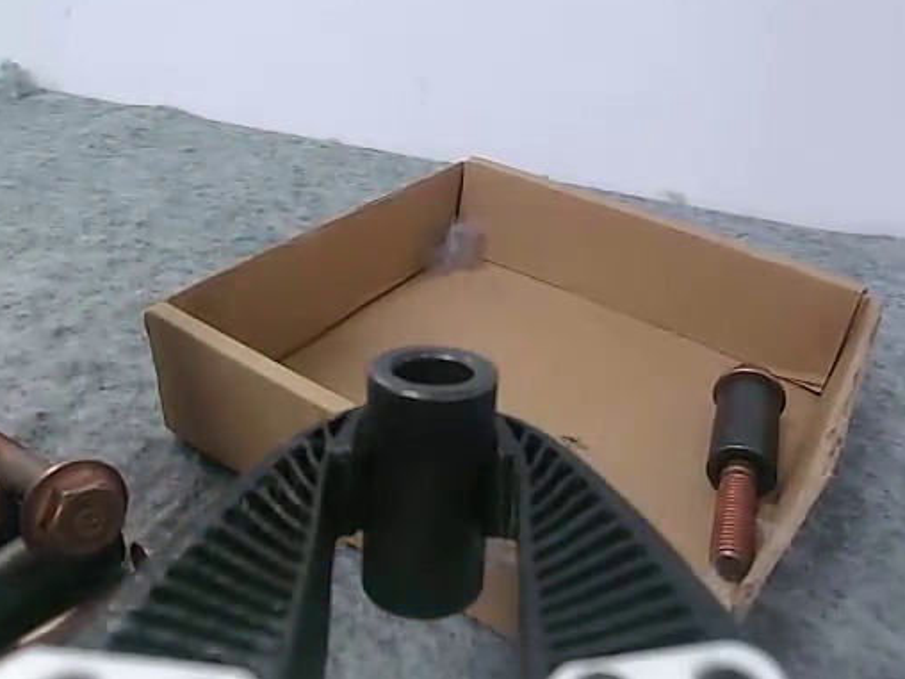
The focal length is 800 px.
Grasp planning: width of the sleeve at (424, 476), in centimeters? It's about 1.9 cm across.
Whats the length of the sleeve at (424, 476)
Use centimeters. 3.9 cm, roughly.
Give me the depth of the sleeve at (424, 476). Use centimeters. Close to 11.2 cm.
